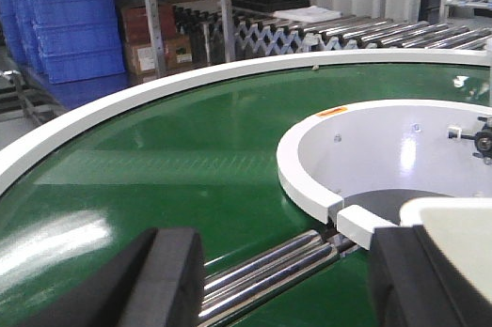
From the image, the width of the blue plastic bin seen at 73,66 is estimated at 0.16 m.
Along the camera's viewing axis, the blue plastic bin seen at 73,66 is 2.92 m out.
